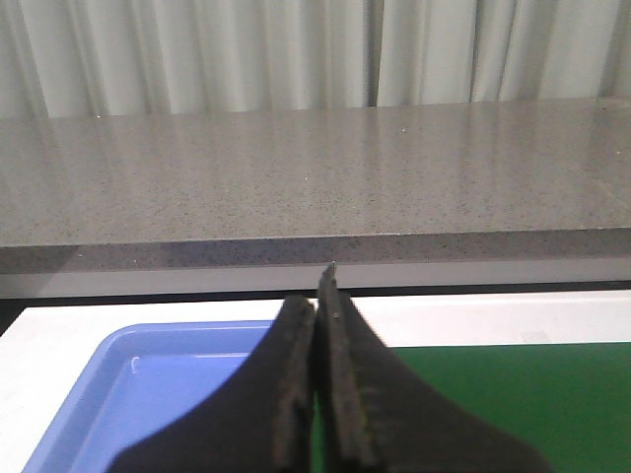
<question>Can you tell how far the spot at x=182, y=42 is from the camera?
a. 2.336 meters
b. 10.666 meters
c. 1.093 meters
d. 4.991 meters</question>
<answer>c.</answer>
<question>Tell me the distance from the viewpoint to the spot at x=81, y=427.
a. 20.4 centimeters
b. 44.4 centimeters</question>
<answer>b.</answer>
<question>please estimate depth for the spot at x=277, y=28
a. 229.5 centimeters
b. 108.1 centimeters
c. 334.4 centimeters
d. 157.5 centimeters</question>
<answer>b.</answer>
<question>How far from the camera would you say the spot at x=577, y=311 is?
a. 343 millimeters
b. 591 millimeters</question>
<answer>b.</answer>
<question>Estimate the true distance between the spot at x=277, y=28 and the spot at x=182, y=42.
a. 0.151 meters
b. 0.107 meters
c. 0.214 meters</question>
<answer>c.</answer>
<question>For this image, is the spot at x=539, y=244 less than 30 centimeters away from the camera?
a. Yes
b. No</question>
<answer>b.</answer>
